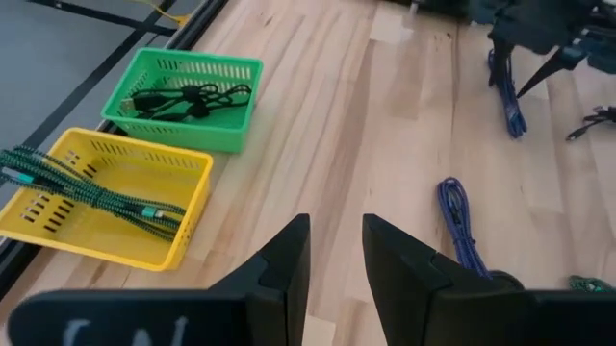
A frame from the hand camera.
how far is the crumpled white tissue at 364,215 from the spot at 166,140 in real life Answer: I'd need a view that shows the crumpled white tissue, and this one doesn't.
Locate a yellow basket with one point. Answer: 104,231
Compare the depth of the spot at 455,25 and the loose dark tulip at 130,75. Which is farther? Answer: No loose dark tulip in view, so I can't say.
